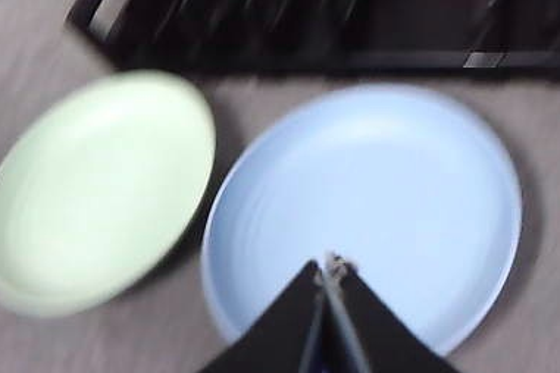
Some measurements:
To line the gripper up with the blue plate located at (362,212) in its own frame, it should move 1.9 cm to the right and 12.3 cm down.
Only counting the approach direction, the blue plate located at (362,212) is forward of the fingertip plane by 27.1 cm.
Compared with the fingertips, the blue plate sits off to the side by 1.9 cm to the right.
